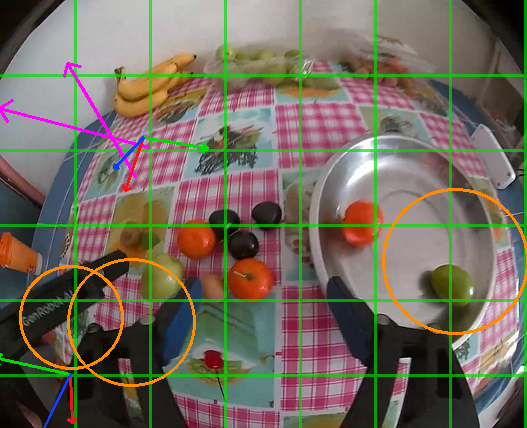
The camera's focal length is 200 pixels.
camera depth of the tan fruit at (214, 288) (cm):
15.9
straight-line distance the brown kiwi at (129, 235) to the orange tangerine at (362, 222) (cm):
23.6
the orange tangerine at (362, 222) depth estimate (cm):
14.7
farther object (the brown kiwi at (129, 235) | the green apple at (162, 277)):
brown kiwi
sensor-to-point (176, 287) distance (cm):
16.6
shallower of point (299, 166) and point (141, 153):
point (299, 166)
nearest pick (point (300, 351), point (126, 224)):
point (300, 351)
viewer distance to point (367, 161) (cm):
18.9
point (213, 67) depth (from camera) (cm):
26.0
